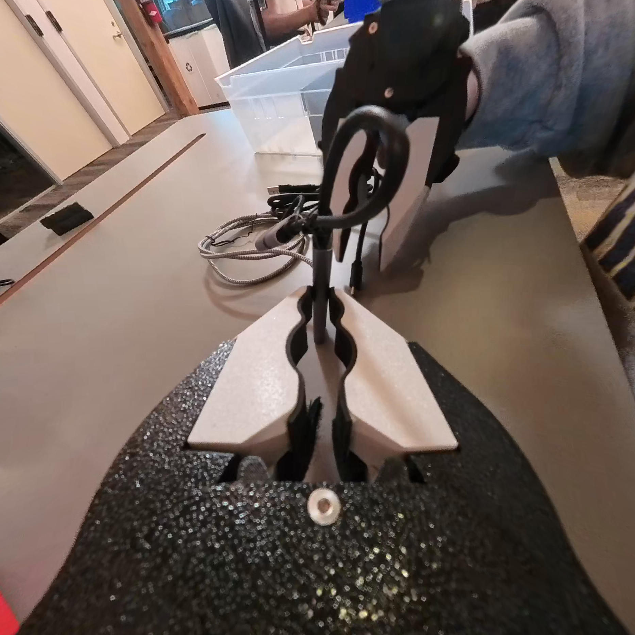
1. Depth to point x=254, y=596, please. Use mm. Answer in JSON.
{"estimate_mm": 40}
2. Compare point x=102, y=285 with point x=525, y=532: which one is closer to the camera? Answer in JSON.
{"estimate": "point x=525, y=532"}
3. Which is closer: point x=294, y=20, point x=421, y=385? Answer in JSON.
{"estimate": "point x=421, y=385"}
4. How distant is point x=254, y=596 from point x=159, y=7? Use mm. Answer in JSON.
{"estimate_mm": 5803}
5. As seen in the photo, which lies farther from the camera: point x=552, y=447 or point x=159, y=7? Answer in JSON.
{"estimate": "point x=159, y=7"}
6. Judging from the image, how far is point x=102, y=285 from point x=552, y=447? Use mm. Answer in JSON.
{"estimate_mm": 411}
